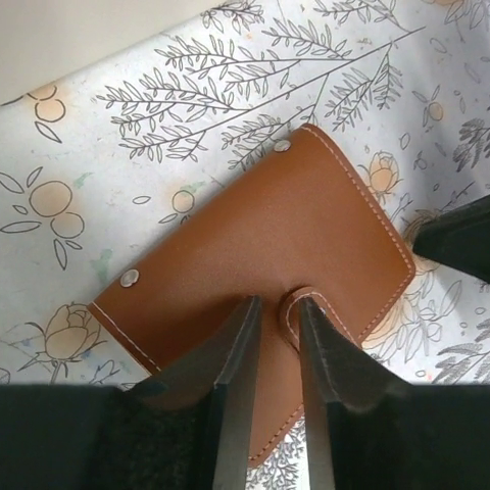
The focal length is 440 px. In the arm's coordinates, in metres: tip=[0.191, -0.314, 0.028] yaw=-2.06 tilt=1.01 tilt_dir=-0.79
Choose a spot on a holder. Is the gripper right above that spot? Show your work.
Holder: at (260, 239)
Going straight down, the gripper lands at: (271, 303)
Offset right in the picture: about -0.004 m
Offset up in the picture: about 0.023 m
Picture right, in the arm's axes = (cos(yaw), sin(yaw)) = (cos(-2.06), sin(-2.06)) = (-0.470, -0.883)
Picture up, in the arm's axes = (-sin(yaw), cos(yaw)) = (0.883, -0.470)
Move = offset right * picture right + offset up * picture up = -0.004 * (-0.470, -0.883) + 0.023 * (0.883, -0.470) = (0.022, -0.007) m
Target = tip + move = (0.191, -0.314) + (0.022, -0.007) = (0.213, -0.321) m
Length of the move = sqrt(0.022^2 + (-0.007)^2) = 0.023 m
Lined up (within 0.02 m)? 0.023 >= 0.02, so no
